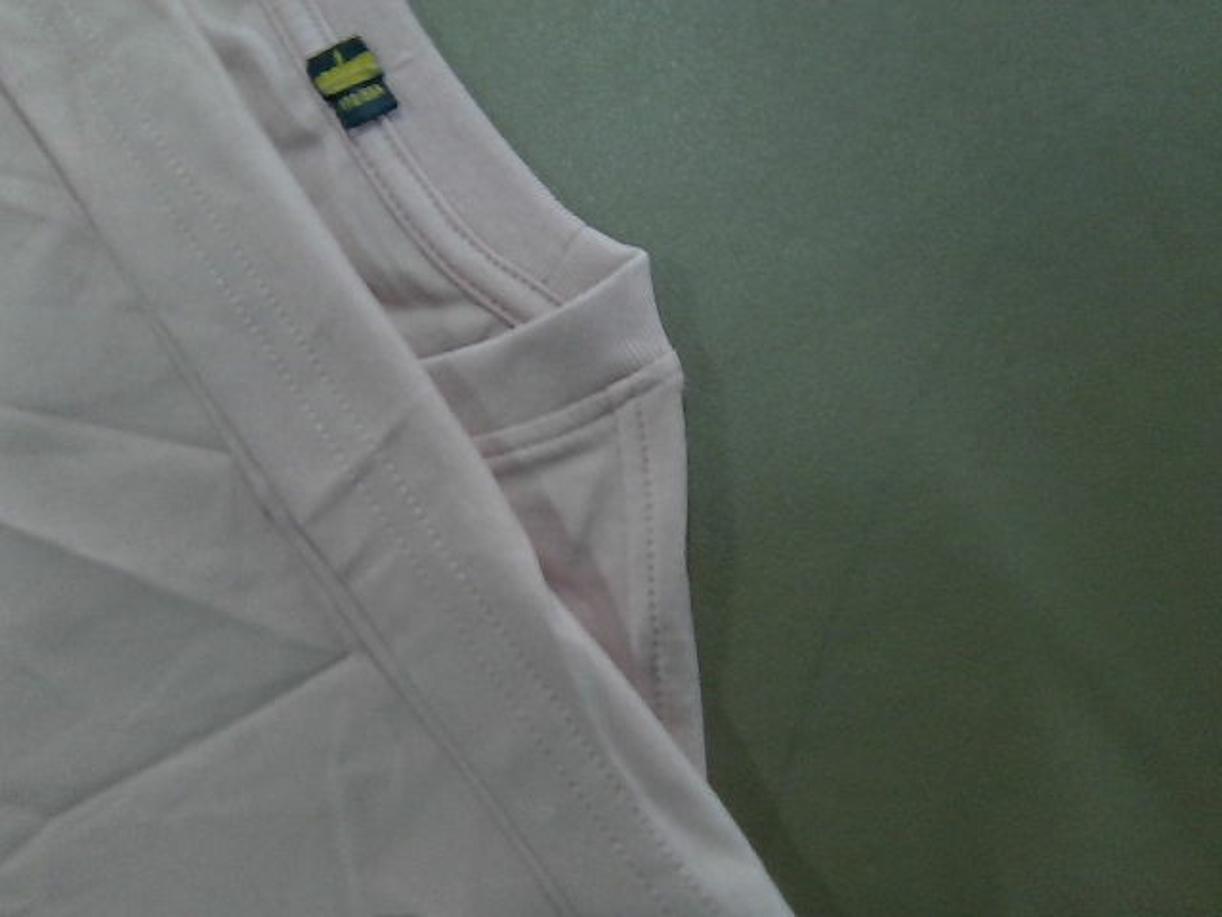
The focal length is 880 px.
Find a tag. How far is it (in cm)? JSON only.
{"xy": [354, 86], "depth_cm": 16.5}
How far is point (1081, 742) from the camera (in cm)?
14.9
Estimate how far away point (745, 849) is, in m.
0.147
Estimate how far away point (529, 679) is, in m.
0.152
